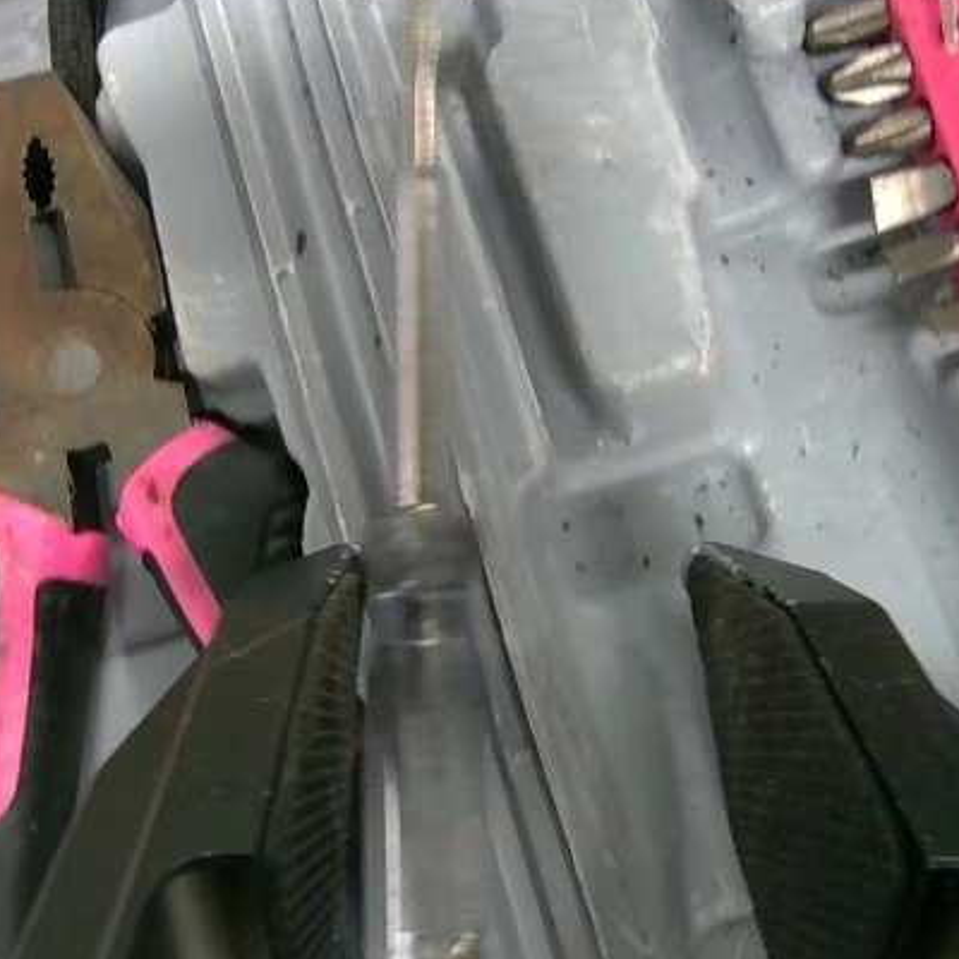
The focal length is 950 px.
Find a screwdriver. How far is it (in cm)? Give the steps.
Position in the image: (423, 550)
Edge pixels: (370, 534), (474, 533)
Span in pixels = √((474 - 370)² + (534 - 533)²) = 104 px
Physical span ≈ 1.1 cm
Depth = focal length · physical span / span in pixels = 950 · 1.1 / 104 = 10.0 cm
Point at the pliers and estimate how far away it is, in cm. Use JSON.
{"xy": [61, 257], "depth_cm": 12.3}
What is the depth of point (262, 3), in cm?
12.3
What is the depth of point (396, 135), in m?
0.12
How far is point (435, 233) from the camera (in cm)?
11.4
